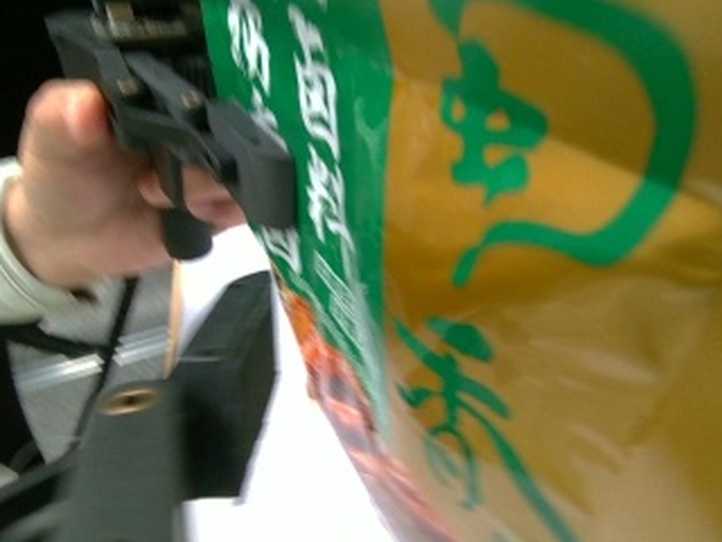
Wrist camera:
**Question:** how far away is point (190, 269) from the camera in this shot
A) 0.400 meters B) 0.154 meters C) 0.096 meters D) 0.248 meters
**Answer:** A

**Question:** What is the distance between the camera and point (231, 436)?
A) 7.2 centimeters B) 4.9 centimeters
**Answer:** A

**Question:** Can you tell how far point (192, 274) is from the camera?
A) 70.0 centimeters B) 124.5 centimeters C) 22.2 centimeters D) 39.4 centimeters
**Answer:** D

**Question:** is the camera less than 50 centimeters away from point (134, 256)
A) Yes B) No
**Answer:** A

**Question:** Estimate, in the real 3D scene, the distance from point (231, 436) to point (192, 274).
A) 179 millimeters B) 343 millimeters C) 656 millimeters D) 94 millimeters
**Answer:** B

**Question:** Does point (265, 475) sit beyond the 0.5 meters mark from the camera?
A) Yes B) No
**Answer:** B

